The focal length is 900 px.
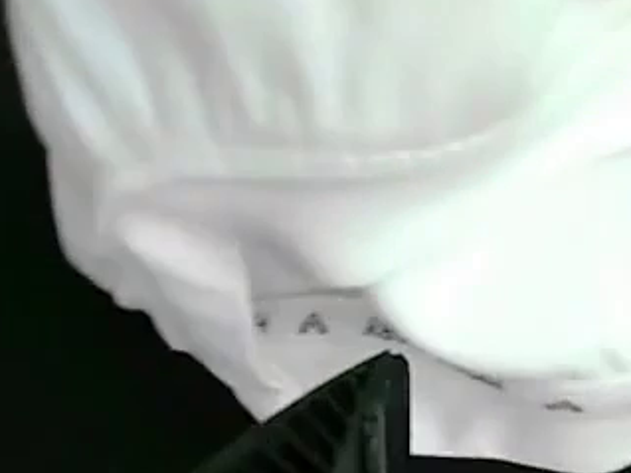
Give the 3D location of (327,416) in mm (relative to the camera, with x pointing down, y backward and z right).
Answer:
(23, -117, 2)

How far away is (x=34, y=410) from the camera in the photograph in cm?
20.9

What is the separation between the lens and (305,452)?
10.9 centimetres

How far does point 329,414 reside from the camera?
117mm

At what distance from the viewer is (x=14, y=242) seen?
19.2 centimetres

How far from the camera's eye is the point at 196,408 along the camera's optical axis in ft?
0.667

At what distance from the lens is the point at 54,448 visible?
0.699ft

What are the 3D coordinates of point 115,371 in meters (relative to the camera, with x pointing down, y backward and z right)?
(0.029, -0.202, -0.043)

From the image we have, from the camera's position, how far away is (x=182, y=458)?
0.687 ft

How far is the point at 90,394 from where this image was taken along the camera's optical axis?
0.674 feet

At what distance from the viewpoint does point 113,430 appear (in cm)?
20.9
